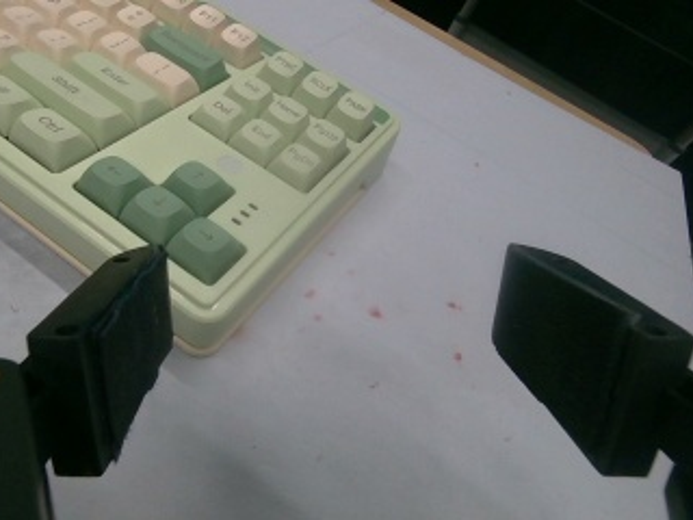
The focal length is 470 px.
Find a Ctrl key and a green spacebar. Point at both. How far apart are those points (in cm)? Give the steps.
Ctrl key: pixel (46, 135), depth ≈ 15.4 cm
Green spacebar: pixel (66, 94), depth ≈ 16.7 cm
Difference across the image ≈ 1.8 cm
Depth difference = 16.7 - 15.4 = 1.3 cm
Total distance = sqrt(difference across the image^2 + depth difference^2) = sqrt(1.8^2 + 1.3^2) = 2.2 cm
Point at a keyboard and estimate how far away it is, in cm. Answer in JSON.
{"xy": [139, 124], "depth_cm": 17.8}
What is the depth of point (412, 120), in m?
0.304
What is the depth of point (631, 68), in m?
1.347
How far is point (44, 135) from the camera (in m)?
0.153
